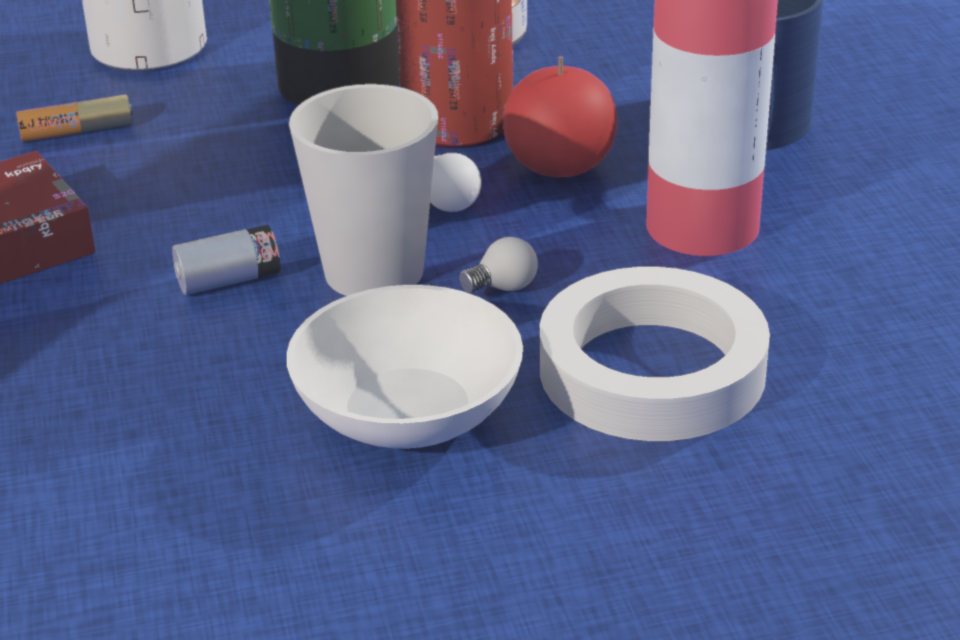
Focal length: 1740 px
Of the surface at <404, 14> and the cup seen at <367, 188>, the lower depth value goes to the cup seen at <367, 188>.
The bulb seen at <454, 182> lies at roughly 930 mm from the camera.
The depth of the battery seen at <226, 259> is 879 mm.
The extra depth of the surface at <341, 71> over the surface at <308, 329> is 232 mm.
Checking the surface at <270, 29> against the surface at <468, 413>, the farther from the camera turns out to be the surface at <270, 29>.
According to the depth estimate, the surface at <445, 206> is 938 mm from the camera.
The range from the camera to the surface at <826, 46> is 1107 mm.
